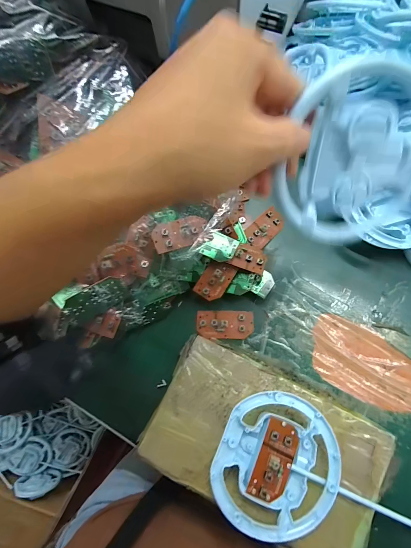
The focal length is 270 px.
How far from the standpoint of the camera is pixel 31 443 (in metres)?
0.678

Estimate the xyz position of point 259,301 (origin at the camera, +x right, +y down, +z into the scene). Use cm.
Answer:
(6.1, 3.1, 29.5)

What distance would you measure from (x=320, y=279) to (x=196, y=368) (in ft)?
0.557

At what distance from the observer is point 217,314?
0.285 meters

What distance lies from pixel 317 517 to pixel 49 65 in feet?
1.429

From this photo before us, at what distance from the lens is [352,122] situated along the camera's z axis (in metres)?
0.153

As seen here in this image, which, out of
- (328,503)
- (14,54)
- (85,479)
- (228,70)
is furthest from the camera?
(85,479)

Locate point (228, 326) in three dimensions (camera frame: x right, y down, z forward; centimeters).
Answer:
(2.6, 5.6, 28.2)

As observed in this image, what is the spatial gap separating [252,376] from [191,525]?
18.8cm

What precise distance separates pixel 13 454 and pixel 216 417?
2.335 feet

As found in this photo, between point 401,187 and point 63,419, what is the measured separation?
2.881 ft

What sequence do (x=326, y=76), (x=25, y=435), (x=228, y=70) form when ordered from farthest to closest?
(x=25, y=435), (x=326, y=76), (x=228, y=70)

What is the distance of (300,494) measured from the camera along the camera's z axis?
209mm

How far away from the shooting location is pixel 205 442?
0.237 metres

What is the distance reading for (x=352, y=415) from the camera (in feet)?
0.771

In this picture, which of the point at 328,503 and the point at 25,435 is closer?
the point at 328,503

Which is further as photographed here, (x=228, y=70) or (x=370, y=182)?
(x=370, y=182)

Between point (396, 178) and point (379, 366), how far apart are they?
0.193 m

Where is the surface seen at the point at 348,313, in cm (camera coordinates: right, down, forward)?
(15.7, 4.3, 28.3)

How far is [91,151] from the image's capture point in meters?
0.098

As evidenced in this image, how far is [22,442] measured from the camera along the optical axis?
2.198 ft

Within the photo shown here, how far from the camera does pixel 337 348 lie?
27.4 cm

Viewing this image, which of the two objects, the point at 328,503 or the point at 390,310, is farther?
the point at 390,310
